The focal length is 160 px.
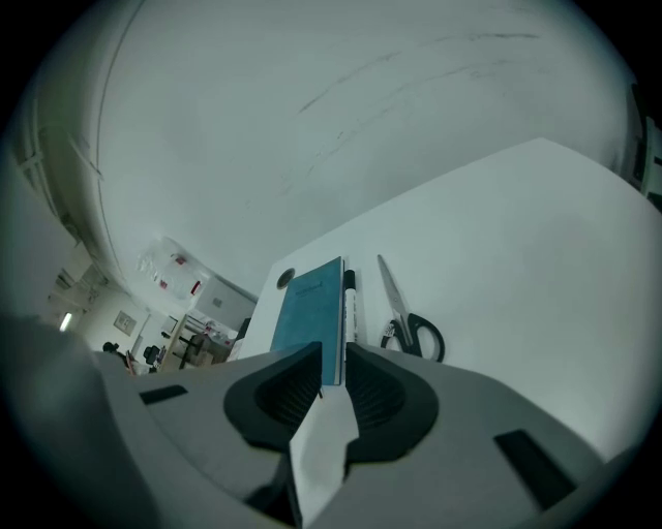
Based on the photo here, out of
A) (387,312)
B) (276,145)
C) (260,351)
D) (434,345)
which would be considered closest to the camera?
(434,345)

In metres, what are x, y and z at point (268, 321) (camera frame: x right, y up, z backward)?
(-0.146, -0.130, -0.330)

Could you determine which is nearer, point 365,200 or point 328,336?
point 328,336

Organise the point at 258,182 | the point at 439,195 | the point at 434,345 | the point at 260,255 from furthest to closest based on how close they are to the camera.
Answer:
the point at 260,255, the point at 258,182, the point at 439,195, the point at 434,345

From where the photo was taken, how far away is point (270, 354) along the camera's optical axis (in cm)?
8.1

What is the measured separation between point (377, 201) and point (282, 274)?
16.01 inches

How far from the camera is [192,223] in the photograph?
0.69 meters

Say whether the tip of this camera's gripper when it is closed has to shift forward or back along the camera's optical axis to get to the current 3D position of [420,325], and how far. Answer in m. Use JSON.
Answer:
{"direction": "forward", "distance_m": 0.040}

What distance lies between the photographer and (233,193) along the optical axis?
0.56m

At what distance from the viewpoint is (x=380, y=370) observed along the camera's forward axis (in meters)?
0.07

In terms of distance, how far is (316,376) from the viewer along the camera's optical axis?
0.314 ft

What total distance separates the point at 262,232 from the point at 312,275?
51.0 centimetres

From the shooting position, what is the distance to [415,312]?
165 millimetres

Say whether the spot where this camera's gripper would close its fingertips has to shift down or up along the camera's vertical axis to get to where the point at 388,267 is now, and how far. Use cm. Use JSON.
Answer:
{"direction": "up", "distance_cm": 5.0}

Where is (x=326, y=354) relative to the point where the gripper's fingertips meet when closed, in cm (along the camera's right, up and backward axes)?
(-0.1, -6.2, -7.7)

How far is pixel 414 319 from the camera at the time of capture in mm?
153

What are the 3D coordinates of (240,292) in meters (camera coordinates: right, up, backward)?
(-0.730, -0.222, -1.128)

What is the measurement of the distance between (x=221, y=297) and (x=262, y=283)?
14.01 inches

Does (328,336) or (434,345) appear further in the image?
(328,336)

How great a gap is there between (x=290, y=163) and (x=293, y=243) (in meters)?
0.35

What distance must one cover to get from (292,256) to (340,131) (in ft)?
1.37

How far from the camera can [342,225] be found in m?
0.40

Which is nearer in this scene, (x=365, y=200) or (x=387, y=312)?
(x=387, y=312)

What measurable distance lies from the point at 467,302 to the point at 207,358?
3496mm

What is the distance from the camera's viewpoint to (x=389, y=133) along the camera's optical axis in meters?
0.37

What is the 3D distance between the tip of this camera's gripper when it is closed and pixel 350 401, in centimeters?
10.8

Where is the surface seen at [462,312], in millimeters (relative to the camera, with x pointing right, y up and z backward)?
(136, -50, -131)
